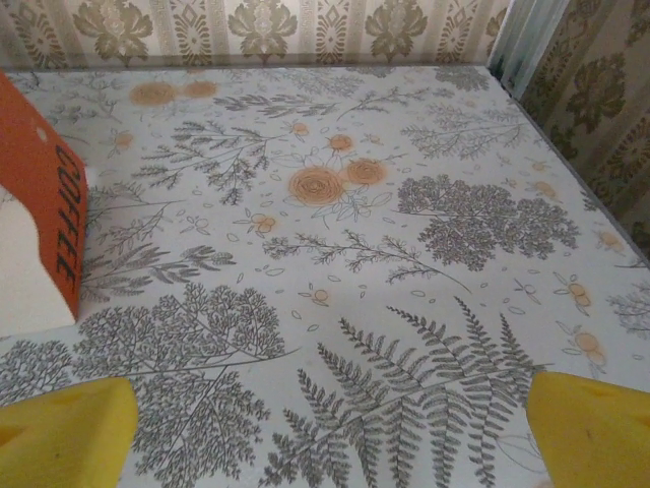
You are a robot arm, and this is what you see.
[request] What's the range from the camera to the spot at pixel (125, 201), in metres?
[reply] 0.269
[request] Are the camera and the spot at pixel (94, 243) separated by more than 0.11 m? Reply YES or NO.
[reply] YES
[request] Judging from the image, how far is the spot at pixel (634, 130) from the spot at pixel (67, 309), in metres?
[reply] 0.440
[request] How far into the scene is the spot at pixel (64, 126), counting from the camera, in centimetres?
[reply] 31.3
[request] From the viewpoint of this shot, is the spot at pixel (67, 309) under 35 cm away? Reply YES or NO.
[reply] YES
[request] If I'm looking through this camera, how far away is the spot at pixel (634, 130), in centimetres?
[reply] 33.8
